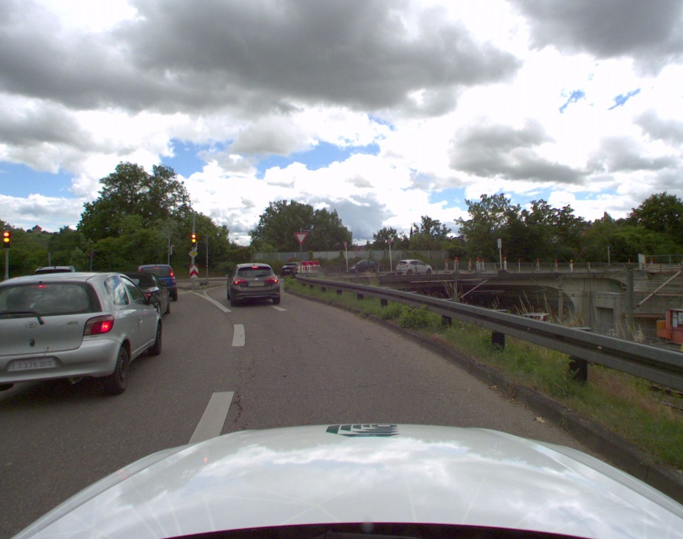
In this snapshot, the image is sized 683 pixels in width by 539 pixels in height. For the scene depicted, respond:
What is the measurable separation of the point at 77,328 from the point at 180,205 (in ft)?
178

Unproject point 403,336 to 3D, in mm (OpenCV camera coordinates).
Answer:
(1256, 1343, 8767)

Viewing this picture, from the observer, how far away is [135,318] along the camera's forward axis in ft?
17.3

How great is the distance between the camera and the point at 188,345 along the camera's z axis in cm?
840

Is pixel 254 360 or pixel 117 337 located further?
pixel 254 360

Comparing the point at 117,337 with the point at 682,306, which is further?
the point at 682,306

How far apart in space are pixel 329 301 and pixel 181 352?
7859 mm

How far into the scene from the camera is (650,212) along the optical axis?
6333 centimetres

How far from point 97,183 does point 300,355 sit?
55.8m

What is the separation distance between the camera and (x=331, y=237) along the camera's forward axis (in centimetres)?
7378

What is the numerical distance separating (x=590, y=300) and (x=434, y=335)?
4206cm

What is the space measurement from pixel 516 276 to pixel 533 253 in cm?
2117

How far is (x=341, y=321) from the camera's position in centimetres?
1119

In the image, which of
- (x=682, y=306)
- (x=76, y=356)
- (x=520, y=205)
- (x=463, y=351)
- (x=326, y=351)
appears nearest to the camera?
(x=76, y=356)

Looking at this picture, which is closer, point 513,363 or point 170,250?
point 513,363

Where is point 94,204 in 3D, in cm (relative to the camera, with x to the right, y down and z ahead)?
(-3144, -816, 5599)

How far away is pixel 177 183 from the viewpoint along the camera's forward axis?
181 ft

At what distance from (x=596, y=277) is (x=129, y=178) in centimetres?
5630

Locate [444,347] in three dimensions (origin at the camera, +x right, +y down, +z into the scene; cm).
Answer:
(166, 124, 695)

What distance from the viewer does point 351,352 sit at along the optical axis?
7219 mm

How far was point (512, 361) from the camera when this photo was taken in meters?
5.93

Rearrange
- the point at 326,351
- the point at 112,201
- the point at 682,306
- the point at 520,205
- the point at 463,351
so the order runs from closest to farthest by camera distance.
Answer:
the point at 463,351 < the point at 326,351 < the point at 682,306 < the point at 112,201 < the point at 520,205

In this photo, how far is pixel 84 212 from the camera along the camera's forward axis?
58.3 meters
